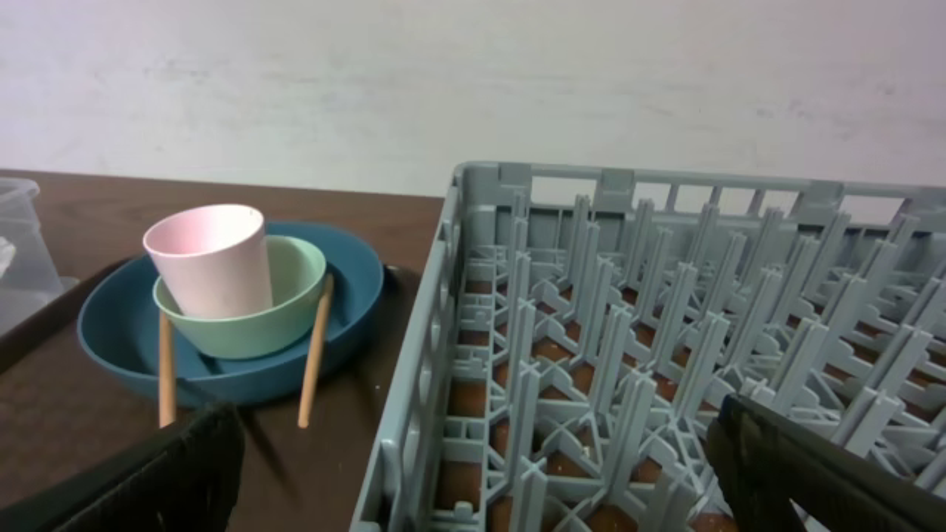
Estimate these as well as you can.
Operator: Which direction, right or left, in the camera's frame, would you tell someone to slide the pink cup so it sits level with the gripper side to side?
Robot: Right.
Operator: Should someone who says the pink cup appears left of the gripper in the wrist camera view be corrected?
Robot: No.
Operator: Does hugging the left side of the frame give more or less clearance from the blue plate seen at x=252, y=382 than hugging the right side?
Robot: Less.
